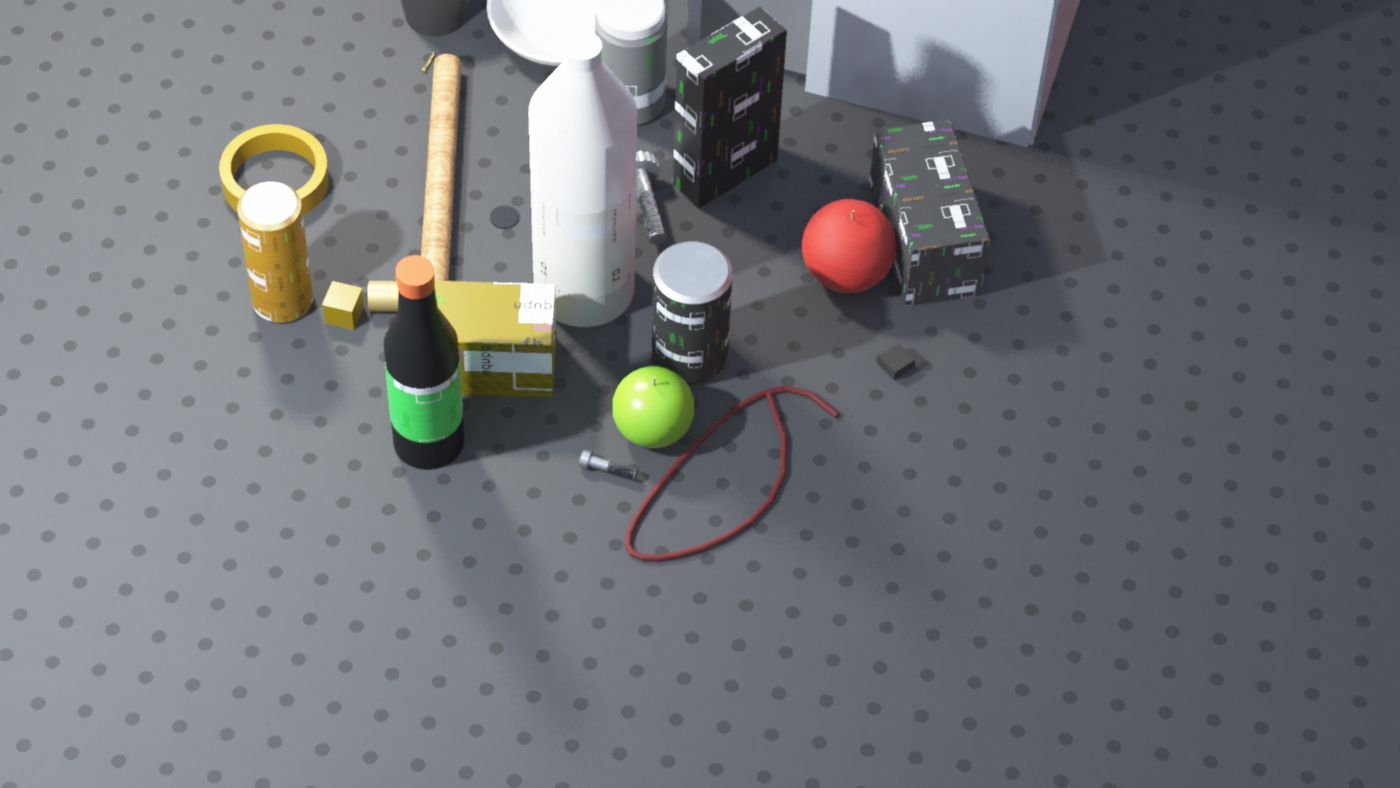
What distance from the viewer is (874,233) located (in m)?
2.545

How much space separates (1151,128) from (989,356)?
0.312m

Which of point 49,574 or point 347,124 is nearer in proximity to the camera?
point 49,574

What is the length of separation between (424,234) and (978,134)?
1.703 ft

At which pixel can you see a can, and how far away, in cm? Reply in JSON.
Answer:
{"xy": [691, 311], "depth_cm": 244.3}

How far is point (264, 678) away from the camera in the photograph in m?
2.351

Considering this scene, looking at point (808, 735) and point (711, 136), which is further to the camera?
point (711, 136)

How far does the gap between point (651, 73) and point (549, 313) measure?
290mm

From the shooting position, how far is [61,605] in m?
2.385

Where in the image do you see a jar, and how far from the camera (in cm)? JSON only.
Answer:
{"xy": [636, 49], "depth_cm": 261.4}

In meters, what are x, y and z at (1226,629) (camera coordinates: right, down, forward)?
(0.428, 0.192, 2.403)

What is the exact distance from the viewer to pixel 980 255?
2.549m

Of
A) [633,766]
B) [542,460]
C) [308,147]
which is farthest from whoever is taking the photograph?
[308,147]

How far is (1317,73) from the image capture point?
9.069 feet

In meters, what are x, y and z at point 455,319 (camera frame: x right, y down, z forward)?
(-0.205, -0.062, 2.472)

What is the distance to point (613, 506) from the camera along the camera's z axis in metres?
2.457

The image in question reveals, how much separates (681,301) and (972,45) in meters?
0.392

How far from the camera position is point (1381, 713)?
2.360 meters

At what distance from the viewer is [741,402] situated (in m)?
2.516
